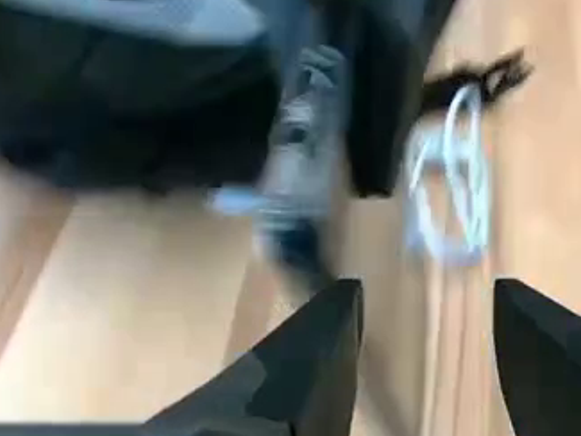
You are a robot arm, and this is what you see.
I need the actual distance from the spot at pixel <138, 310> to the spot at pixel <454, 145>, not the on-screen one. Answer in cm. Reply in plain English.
The distance of the spot at pixel <138, 310> from the spot at pixel <454, 145> is about 19.0 centimetres.
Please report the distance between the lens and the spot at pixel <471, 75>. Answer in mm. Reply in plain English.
The camera sees the spot at pixel <471, 75> at a depth of 351 millimetres.
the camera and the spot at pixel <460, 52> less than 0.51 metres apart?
yes
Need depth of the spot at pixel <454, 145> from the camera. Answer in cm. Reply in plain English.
Seen from the camera, the spot at pixel <454, 145> lies at a depth of 32.5 centimetres.
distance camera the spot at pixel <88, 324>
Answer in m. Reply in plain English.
Seen from the camera, the spot at pixel <88, 324> lies at a depth of 0.275 metres.
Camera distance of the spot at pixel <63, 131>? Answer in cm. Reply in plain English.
The range from the camera to the spot at pixel <63, 131> is 26.0 centimetres.
